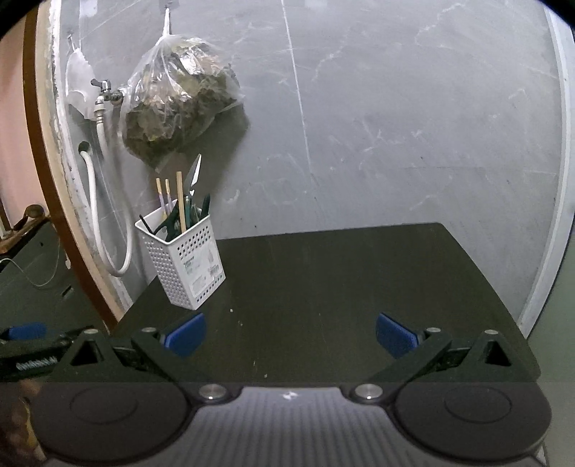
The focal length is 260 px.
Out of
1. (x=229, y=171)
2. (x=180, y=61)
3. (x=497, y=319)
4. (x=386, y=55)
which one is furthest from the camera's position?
(x=229, y=171)

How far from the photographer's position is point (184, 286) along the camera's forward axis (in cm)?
42.3

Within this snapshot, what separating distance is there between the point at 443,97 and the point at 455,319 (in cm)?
46.6

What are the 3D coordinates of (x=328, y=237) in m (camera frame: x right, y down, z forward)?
(0.085, -0.020, 0.613)

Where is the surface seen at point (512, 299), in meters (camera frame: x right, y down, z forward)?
(0.758, 0.181, 0.667)

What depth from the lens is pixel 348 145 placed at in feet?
1.781

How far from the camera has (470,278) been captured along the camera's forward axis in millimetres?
404

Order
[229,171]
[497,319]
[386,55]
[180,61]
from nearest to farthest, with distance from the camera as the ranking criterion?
[497,319]
[180,61]
[386,55]
[229,171]

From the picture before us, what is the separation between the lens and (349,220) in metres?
0.626

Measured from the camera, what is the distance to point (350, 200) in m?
0.603

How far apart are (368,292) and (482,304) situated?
202mm

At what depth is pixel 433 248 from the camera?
50.9 cm

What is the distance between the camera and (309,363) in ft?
1.065

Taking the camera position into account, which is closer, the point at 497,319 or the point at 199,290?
the point at 497,319

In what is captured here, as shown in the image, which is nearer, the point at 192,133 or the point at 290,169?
the point at 192,133

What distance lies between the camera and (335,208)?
616 mm

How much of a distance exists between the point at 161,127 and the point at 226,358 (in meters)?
0.420

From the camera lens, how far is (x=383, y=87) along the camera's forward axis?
469 mm

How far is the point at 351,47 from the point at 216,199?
0.482 metres

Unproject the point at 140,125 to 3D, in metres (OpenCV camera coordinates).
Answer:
(-0.285, -0.228, 0.405)

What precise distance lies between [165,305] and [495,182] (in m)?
0.818

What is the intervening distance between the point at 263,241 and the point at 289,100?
336 mm

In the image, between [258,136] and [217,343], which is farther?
[258,136]
